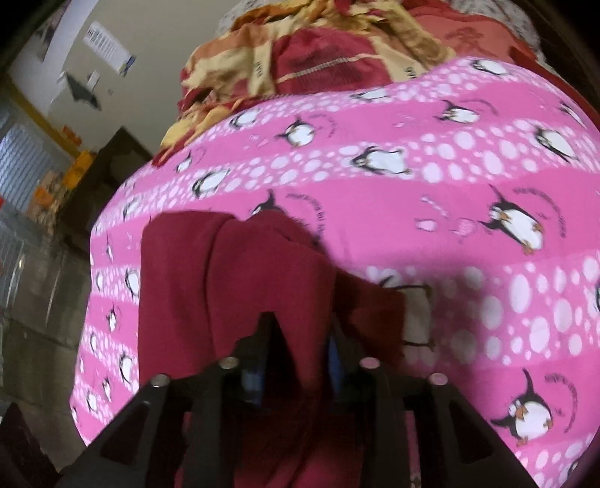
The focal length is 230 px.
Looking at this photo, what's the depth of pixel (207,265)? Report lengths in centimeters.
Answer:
14.7 centimeters
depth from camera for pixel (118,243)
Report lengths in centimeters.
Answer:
30.8 centimeters
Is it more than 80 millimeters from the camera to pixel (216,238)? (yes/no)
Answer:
Yes
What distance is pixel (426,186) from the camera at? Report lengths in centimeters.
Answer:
14.8 centimeters
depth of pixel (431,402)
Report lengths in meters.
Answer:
0.054 meters
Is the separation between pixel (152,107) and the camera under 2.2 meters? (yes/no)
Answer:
Yes
